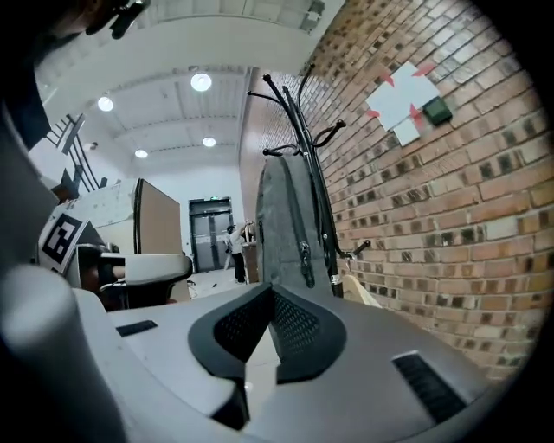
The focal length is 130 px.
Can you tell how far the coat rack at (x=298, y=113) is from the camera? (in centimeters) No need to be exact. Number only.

36

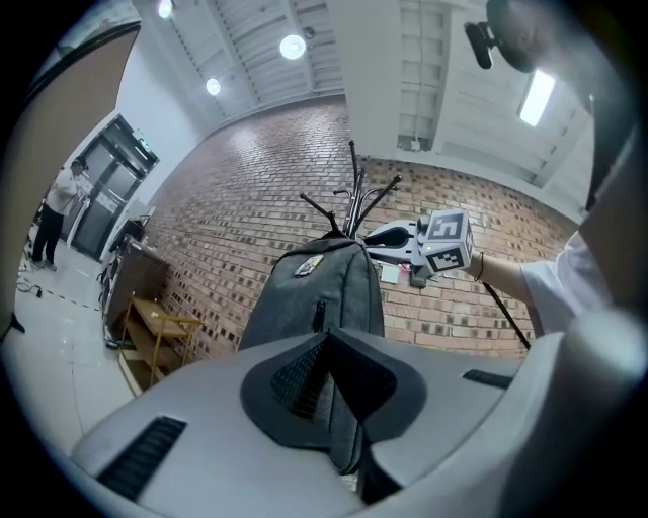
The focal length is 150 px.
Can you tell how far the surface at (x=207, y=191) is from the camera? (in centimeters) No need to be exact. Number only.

143

